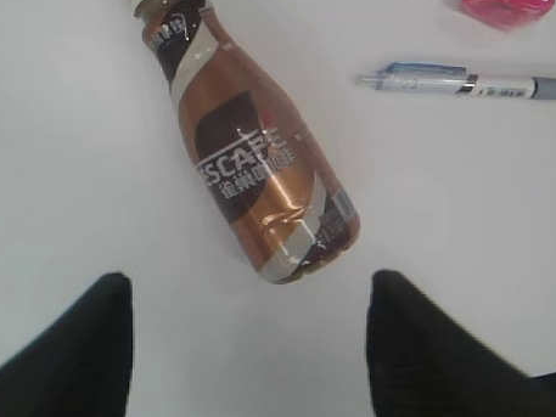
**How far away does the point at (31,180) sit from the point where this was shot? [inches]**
12.1

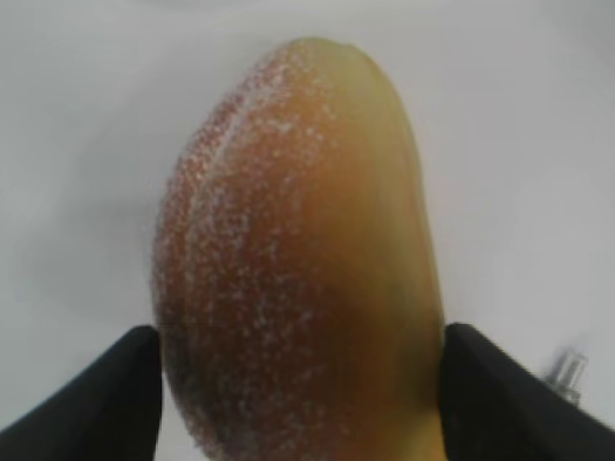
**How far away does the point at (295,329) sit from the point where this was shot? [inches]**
4.0

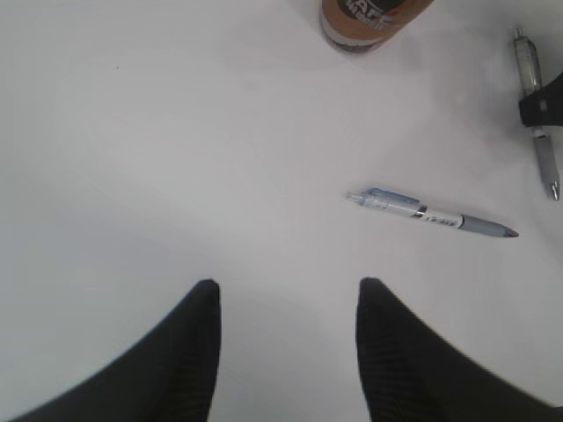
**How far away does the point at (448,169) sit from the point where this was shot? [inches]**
13.2

